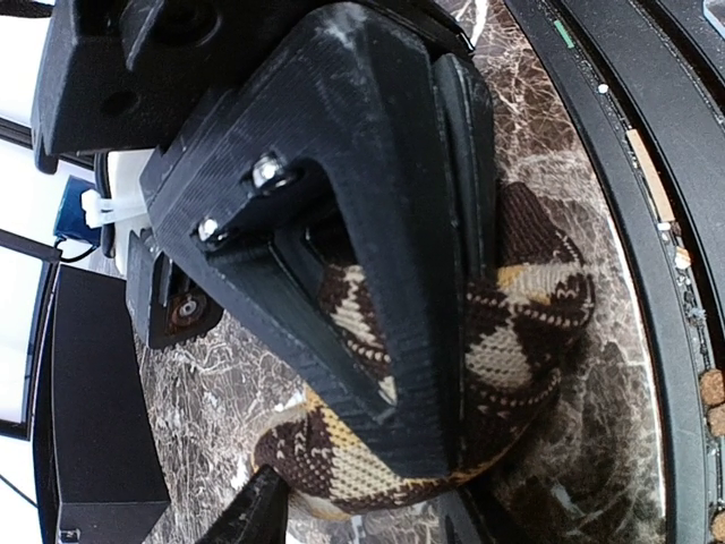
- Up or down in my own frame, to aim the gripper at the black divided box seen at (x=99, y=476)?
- down
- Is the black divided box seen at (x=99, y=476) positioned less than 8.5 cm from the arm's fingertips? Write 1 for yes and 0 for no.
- 0
